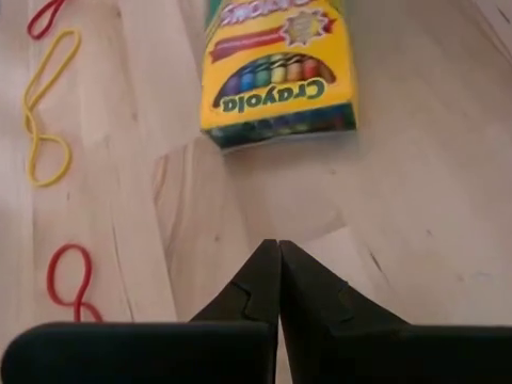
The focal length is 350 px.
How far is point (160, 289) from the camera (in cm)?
17.6
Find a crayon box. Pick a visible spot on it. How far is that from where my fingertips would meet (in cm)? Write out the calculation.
Where the fingertips would meet: at (283, 253), depth ~ 10.9 cm
Crayon box: at (280, 90), depth ~ 15.6 cm
Forward = object depth - fingertip depth = 15.6 - 10.9 = 4.7 cm
Right of the fingertips ~ 0.3 cm
Down from the fingertips ~ -6.6 cm
Distance = sqrt(forward**2 + right**2 + down**2) = sqrt(4.7**2 + 0.3**2 + (-6.6)**2) = 8.1 cm
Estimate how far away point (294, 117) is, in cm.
15.5
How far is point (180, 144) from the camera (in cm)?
20.0
